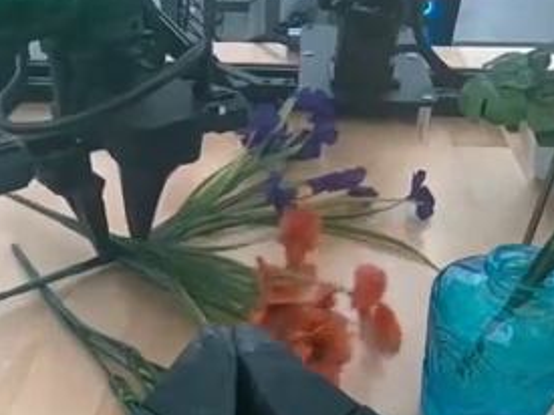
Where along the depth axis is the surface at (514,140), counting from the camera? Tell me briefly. 0.598 metres or so.
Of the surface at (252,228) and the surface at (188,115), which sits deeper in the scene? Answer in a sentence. The surface at (252,228) is the farther one.
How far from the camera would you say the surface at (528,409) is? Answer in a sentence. It's about 0.312 metres away.
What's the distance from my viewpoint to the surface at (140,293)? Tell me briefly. 0.409 metres, roughly.
